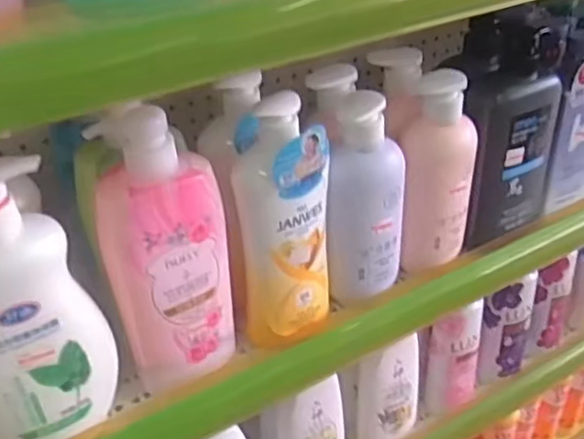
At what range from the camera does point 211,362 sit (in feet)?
1.830

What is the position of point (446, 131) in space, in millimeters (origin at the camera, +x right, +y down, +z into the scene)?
(140, -79, 581)

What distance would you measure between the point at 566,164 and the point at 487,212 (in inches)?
4.39

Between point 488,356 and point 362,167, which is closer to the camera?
point 362,167

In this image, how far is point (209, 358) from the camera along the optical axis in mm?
554

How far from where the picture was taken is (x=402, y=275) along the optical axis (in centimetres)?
64.4

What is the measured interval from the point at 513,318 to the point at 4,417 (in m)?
0.607

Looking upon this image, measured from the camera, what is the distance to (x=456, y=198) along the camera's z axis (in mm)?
614

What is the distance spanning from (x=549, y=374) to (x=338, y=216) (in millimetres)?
578

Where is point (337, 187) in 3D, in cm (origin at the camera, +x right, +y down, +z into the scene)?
(3.9, -2.7, 54.5)

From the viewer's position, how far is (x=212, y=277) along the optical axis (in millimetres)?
512

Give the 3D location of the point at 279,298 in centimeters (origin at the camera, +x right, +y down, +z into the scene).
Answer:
(-1.1, 6.7, 54.8)

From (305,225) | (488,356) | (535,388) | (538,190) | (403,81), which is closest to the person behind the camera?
(305,225)

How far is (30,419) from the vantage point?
0.471 metres

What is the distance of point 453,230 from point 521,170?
0.092 metres

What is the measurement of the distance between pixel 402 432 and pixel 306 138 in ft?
1.566

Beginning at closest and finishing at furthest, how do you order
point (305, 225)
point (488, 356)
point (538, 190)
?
1. point (305, 225)
2. point (538, 190)
3. point (488, 356)

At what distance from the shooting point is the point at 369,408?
2.476ft

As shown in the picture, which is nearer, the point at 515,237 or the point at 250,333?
the point at 250,333

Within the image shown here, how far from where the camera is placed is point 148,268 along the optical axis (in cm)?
47.4

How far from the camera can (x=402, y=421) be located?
2.604ft

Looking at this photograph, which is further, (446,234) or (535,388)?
(535,388)

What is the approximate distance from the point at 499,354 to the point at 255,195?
1.642ft
